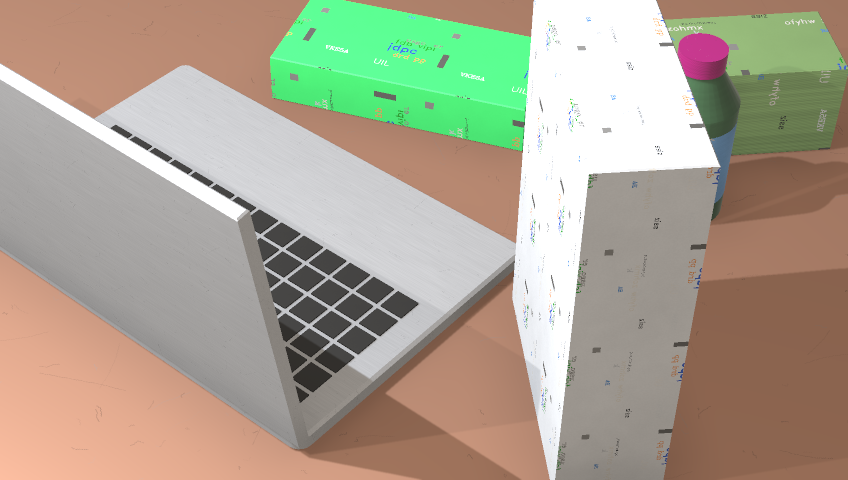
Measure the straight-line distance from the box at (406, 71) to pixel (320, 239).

15.5 centimeters.

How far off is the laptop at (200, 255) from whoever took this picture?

75.1 centimeters.

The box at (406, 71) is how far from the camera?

104.7 centimeters.

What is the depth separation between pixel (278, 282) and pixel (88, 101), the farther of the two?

15.0 centimeters.

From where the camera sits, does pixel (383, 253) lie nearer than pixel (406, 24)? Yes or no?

Yes.

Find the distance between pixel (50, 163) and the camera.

80.4 centimeters.

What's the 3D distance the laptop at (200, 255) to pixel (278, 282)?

17.7 centimeters.

